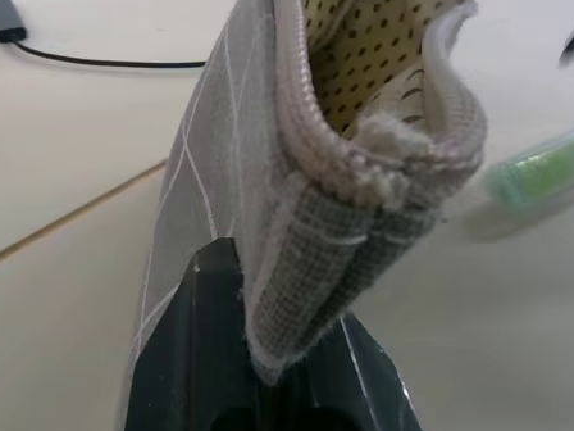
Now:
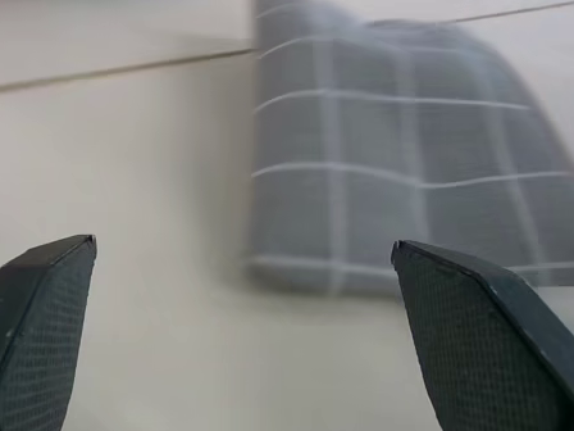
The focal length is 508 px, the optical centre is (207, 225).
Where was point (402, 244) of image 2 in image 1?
on the gripper
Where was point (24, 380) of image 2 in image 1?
on the gripper
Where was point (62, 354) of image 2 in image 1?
on the gripper
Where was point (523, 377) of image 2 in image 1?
on the gripper
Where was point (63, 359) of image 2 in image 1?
on the gripper
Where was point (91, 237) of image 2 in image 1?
out of view
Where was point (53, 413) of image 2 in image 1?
on the gripper
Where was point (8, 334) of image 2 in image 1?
on the gripper
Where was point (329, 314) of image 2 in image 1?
out of view
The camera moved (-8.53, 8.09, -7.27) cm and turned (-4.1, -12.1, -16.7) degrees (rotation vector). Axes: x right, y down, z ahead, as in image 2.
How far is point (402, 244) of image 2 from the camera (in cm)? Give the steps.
Same point in image 1: it moves with the camera, so can't triangulate
Depth ~ 10.0 cm
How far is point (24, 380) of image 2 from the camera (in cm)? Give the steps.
Same point in image 1: it moves with the camera, so can't triangulate
Depth ~ 6.5 cm
